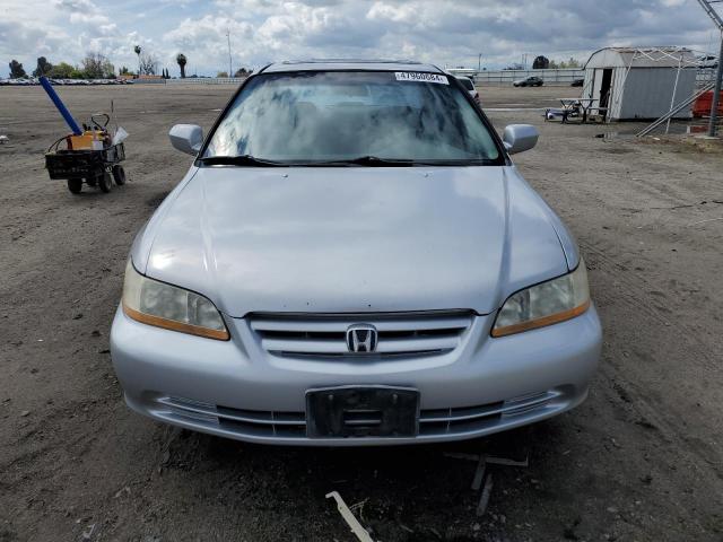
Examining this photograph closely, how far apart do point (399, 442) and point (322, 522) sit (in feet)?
1.50

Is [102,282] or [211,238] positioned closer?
[211,238]

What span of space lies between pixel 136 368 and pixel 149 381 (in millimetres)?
69

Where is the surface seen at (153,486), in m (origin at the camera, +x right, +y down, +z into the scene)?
(-0.84, 0.86, 2.28)

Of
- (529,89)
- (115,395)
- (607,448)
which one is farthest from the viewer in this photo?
(529,89)

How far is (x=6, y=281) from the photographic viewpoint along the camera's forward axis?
4.48 meters

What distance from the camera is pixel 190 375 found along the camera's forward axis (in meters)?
1.94

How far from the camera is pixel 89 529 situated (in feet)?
6.75

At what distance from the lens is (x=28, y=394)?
9.59 feet

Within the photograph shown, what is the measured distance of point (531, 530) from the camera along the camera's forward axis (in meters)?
2.04

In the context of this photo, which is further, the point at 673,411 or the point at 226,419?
the point at 673,411

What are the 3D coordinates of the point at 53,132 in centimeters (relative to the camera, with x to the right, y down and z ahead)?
(-788, -354, 1449)

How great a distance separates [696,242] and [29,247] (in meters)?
6.35

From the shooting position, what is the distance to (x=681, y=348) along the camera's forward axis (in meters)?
3.39

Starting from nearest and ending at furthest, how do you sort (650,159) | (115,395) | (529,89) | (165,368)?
(165,368), (115,395), (650,159), (529,89)

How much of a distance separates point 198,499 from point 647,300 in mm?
3336

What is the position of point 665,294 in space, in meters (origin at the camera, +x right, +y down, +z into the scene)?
(2.25, 0.17, 4.19)

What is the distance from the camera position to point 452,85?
3.61 m

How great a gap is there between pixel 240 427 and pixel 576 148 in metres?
11.8

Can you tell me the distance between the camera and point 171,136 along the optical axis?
3.75 meters

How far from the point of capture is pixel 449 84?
360 centimetres

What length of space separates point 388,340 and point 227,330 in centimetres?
55

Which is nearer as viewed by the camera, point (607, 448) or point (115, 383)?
point (607, 448)
